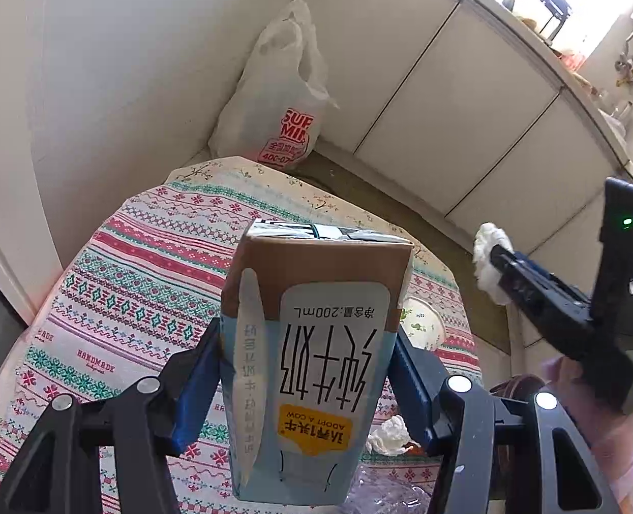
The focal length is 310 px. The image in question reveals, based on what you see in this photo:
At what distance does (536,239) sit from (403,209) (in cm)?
56.5

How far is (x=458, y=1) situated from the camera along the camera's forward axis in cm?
56.4

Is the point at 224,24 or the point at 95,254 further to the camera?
the point at 224,24

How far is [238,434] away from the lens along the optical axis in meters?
0.10

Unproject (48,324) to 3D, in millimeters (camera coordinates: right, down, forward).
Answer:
(-261, 70, 218)

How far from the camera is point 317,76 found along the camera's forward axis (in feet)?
2.43

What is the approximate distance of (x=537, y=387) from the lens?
472 millimetres

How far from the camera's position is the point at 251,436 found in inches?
4.00

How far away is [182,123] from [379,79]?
0.57 meters

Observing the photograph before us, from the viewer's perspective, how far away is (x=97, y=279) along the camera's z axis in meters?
0.27

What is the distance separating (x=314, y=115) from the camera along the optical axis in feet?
2.55

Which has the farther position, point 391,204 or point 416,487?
point 391,204

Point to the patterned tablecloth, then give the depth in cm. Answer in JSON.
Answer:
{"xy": [132, 296], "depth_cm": 28.5}

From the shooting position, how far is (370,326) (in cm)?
9.8

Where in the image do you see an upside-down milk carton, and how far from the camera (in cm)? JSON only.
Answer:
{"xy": [310, 362], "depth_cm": 9.8}

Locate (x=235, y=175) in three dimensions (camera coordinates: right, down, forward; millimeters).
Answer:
(-125, -124, 460)

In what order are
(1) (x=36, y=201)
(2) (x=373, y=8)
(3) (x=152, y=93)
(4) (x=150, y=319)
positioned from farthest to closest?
1. (2) (x=373, y=8)
2. (3) (x=152, y=93)
3. (4) (x=150, y=319)
4. (1) (x=36, y=201)

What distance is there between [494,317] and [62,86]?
1.33 meters

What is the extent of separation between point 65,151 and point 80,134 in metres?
0.03
